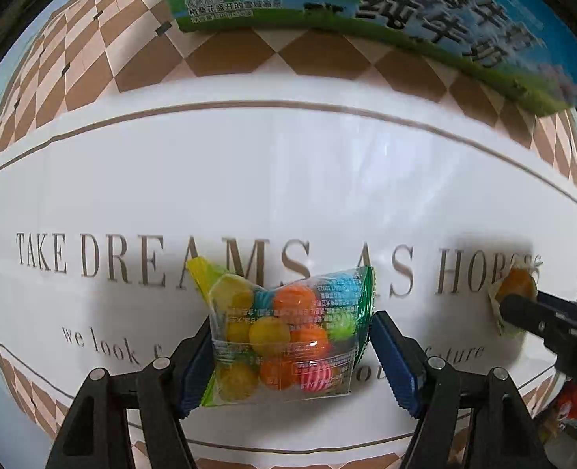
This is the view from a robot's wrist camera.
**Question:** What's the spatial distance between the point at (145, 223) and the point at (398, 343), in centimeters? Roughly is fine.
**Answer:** About 13 cm, straight-line.

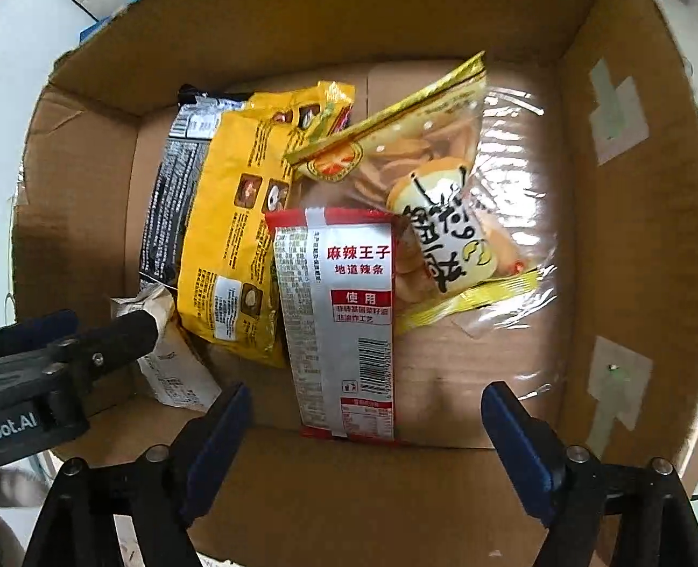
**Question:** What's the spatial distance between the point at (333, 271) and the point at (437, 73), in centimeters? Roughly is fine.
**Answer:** About 13 cm, straight-line.

